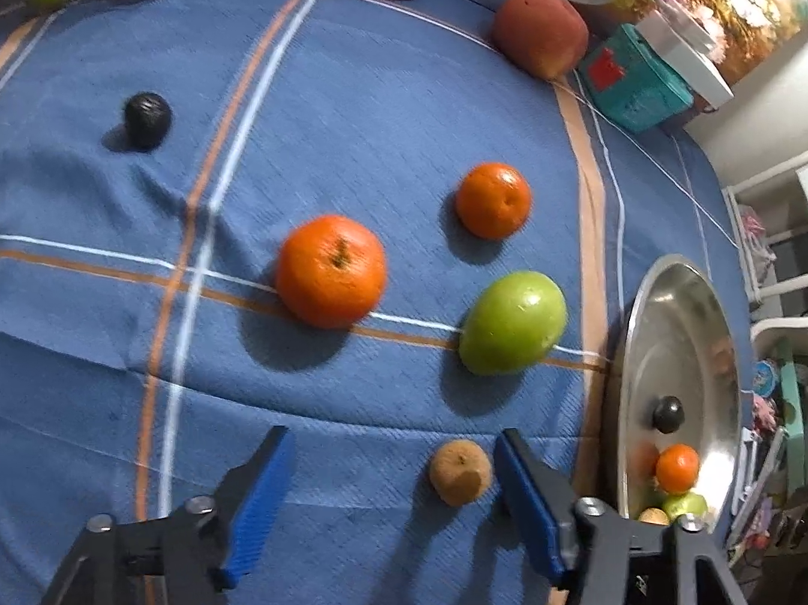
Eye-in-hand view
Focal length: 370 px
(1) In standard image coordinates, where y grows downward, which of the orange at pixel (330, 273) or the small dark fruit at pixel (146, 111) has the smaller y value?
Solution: the small dark fruit
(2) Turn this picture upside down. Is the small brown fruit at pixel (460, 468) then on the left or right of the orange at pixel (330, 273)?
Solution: left
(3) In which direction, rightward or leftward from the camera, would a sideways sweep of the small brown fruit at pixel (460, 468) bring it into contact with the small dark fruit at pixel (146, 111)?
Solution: leftward
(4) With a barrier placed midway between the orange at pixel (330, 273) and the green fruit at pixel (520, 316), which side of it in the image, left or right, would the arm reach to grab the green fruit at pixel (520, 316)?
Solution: right
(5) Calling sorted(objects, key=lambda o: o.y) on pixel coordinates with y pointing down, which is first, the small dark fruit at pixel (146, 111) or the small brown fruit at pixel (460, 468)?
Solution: the small dark fruit
